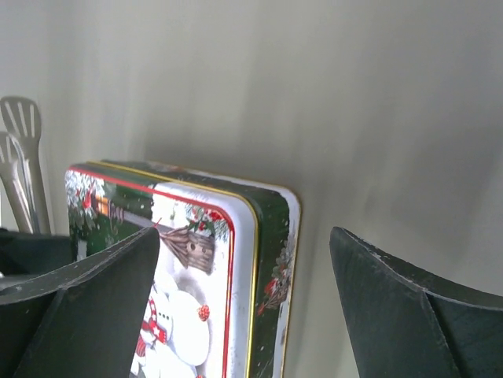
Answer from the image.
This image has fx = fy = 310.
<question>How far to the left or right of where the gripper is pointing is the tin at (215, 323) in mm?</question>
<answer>Left by 14 mm</answer>
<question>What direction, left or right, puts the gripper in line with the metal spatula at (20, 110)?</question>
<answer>Left</answer>
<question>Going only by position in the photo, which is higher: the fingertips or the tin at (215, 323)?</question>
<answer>The fingertips</answer>
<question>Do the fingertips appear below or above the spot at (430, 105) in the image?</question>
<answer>Below</answer>
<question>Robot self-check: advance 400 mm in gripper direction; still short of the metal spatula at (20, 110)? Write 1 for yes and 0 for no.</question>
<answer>0</answer>
